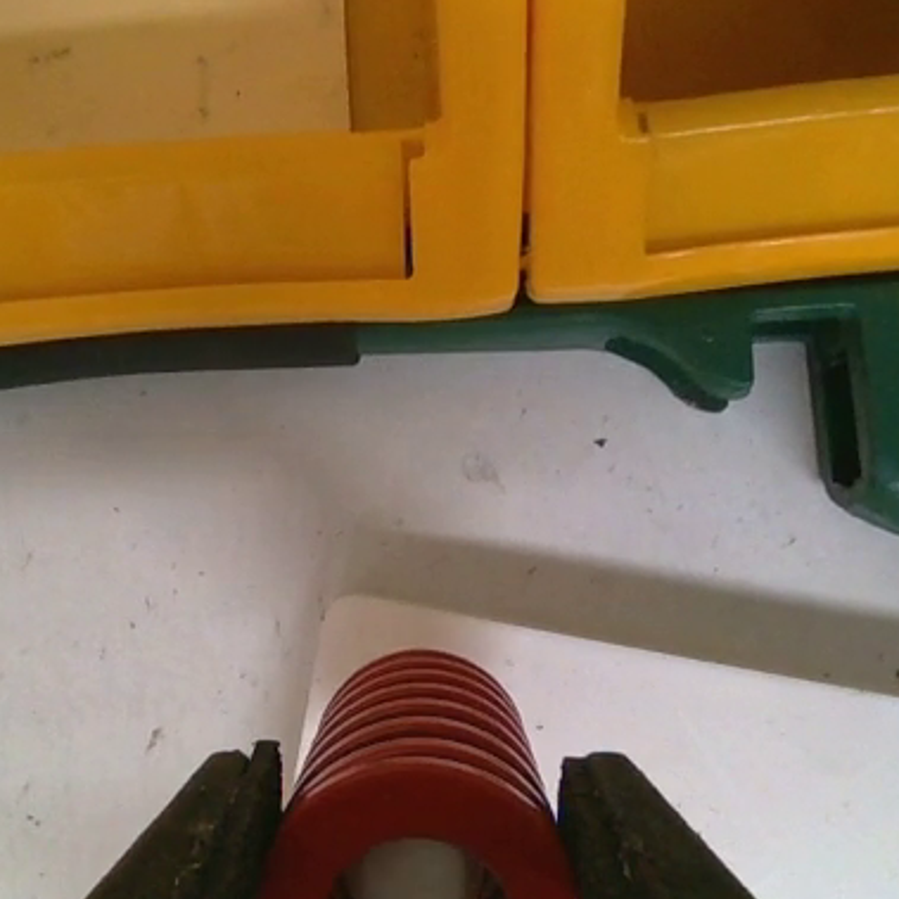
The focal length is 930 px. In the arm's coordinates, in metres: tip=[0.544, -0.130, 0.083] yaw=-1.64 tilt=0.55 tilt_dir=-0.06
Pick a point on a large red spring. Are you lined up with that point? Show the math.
Large red spring: pixel (421, 776)
Where the gripper would land: (430, 806)
Gap right in the picture ≈ 0.000 m
Gap up in the picture ≈ 0.007 m
Picture right, in the arm's axes = (cos(yaw), sin(yaw)) = (cos(-1.64), sin(-1.64)) = (-0.069, -0.998)
Picture up, in the arm's axes = (-sin(yaw), cos(yaw)) = (0.998, -0.069)
Move = gap right * picture right + gap up * picture up = 0.000 * (-0.069, -0.998) + 0.007 * (0.998, -0.069) = (0.007, 0.000) m
New position = tip + move = (0.544, -0.130) + (0.007, 0.000) = (0.551, -0.130) m
Distance to move = sqrt(0.007^2 + 0.000^2) = 0.007 m
Lined up (within 0.02 m)? 0.007 < 0.02, so yes
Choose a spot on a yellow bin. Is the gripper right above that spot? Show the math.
Yellow bin: pixel (774, 96)
Where the gripper would land: (430, 806)
Gap right in the picture ≈ 0.045 m
Gap up in the picture ≈ 0.085 m
Picture right, in the arm's axes = (cos(yaw), sin(yaw)) = (cos(-1.64), sin(-1.64)) = (-0.069, -0.998)
Picture up, in the arm's axes = (-sin(yaw), cos(yaw)) = (0.998, -0.069)
Move = gap right * picture right + gap up * picture up = 0.045 * (-0.069, -0.998) + 0.085 * (0.998, -0.069) = (0.082, -0.051) m
New position = tip + move = (0.544, -0.130) + (0.082, -0.051) = (0.626, -0.181) m
Distance to move = sqrt(0.082^2 + (-0.051)^2) = 0.097 m
Lined up (within 0.02 m)? 0.097 >= 0.02, so no
